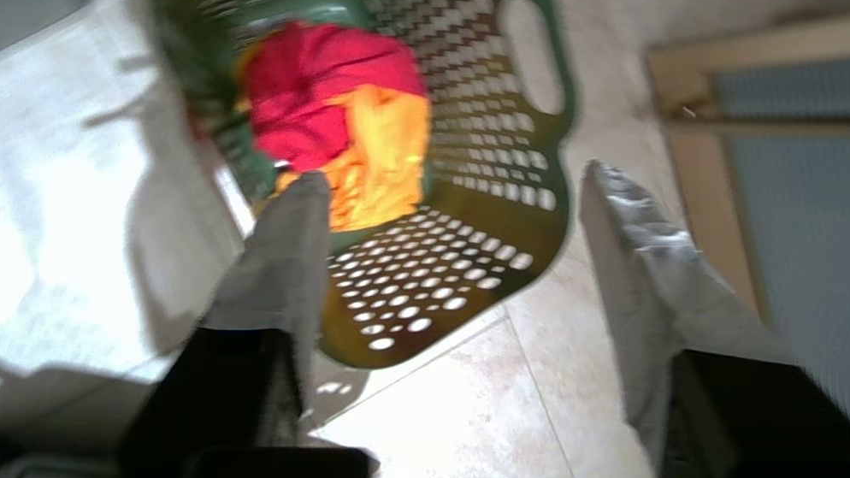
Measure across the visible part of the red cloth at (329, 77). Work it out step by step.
Actual span ≈ 18.9 cm
Endpoints: (253, 130), (388, 37)
Span in the image = √((388 - 253)² + (130 - 37)²) = 164 px
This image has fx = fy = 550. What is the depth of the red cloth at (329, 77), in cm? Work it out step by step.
Depth = focal length × actual span / span in the image = 550 × 18.9 / 164 = 63.4 cm
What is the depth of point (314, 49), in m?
0.622
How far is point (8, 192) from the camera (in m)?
0.617
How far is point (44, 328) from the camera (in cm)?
64.0
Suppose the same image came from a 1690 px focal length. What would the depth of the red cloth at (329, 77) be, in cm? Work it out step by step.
Depth = focal length × actual span / span in the image = 1690 × 18.9 / 164 = 194.8 cm
